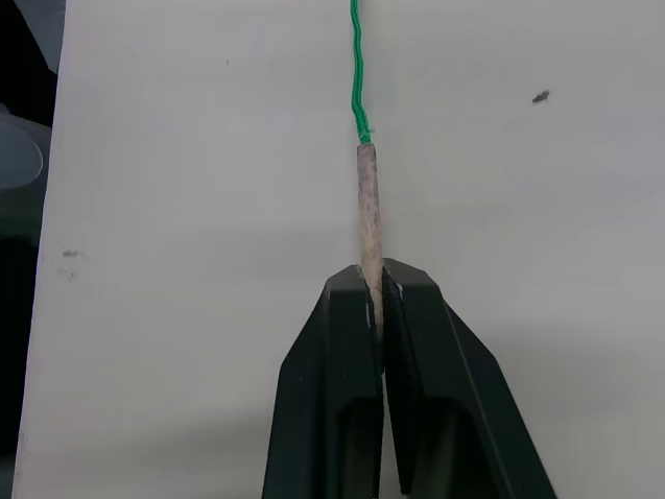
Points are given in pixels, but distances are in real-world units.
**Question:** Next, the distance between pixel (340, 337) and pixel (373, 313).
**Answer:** Somewhere around 0.8 centimeters.

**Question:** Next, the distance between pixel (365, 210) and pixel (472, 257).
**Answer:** Somewhere around 3.1 centimeters.

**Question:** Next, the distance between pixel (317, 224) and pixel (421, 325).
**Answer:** Somewhere around 5.2 centimeters.

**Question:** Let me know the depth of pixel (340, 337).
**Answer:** The depth is 6.7 centimeters.

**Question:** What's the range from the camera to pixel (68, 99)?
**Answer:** 13.7 centimeters from the camera.

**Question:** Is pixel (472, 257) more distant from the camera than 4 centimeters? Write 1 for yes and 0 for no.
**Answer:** 1

